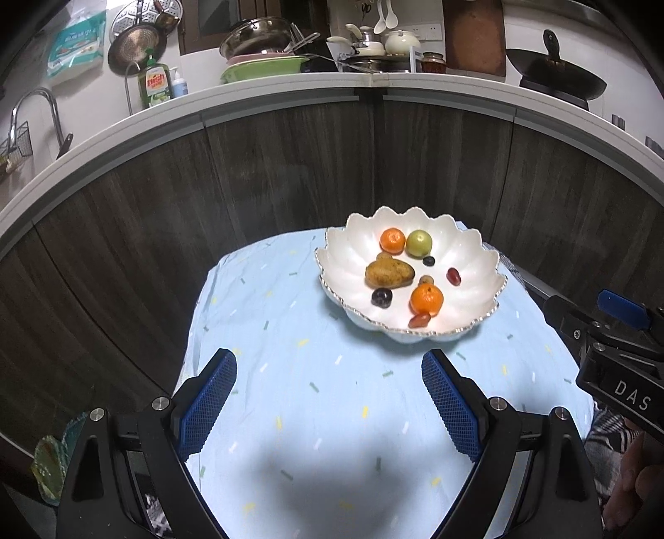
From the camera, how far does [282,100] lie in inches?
17.14

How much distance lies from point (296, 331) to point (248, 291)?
122 millimetres

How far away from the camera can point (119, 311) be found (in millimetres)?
425

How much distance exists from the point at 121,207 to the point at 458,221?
0.741 m

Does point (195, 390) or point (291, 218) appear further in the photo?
point (291, 218)

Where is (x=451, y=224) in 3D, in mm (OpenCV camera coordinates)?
(223, -104, 419)

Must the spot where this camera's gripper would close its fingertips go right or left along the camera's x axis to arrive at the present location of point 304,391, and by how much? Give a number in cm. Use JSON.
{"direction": "left", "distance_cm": 2.9}

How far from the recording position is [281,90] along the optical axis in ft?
1.324

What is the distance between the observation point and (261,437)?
23.9cm

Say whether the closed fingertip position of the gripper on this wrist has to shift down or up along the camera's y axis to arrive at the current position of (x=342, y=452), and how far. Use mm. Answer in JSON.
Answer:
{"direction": "down", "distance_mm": 145}

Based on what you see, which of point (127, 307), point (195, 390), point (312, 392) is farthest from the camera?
point (127, 307)

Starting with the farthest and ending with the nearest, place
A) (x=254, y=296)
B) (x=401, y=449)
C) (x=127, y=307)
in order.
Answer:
(x=127, y=307) → (x=254, y=296) → (x=401, y=449)

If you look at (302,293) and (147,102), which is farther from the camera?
(147,102)

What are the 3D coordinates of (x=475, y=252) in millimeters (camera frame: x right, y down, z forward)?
(248, -50, 380)

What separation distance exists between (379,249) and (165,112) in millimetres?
466

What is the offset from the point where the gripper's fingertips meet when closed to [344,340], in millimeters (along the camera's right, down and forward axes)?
(21, 44, 205)

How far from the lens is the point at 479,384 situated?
0.260 meters

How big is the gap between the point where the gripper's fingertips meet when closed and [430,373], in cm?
5.4

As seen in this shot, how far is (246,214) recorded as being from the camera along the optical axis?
21.13 inches

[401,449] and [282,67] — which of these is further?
[282,67]

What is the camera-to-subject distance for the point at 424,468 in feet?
0.649

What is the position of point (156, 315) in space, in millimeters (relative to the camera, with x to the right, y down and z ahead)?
(-404, 80, 497)

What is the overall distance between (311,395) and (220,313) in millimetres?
199

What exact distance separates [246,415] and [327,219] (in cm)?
55.8

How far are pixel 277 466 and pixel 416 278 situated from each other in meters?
0.339

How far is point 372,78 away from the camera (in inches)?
19.54

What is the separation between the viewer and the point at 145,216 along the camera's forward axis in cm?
38.7
